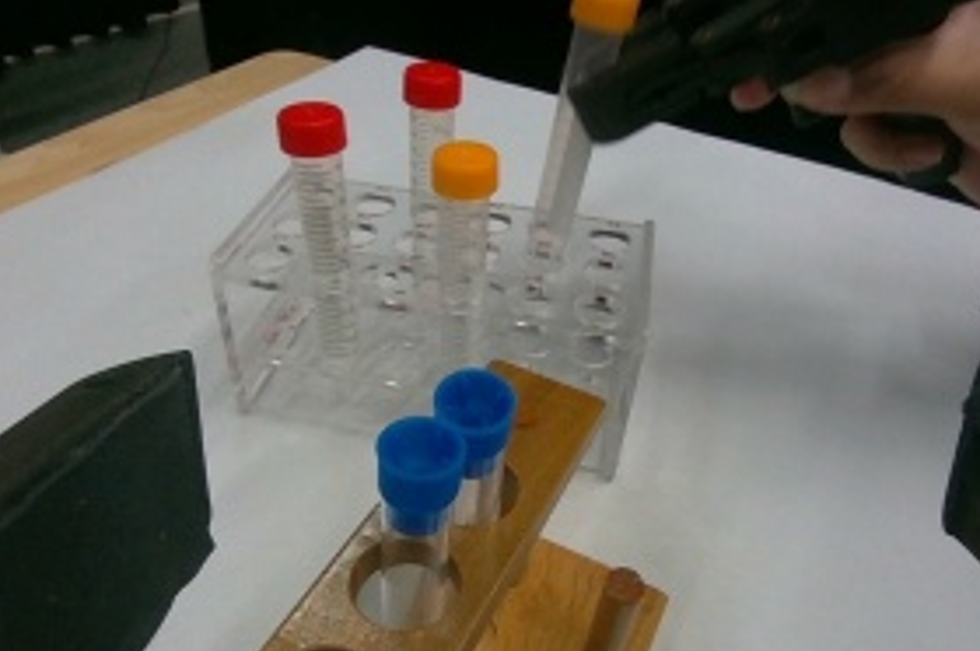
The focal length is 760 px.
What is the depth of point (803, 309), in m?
0.39
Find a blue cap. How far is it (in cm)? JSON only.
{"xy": [418, 446], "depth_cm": 14.3}
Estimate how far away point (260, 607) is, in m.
0.24
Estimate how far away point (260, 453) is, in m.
0.30
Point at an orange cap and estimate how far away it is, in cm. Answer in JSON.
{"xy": [603, 1], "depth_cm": 23.9}
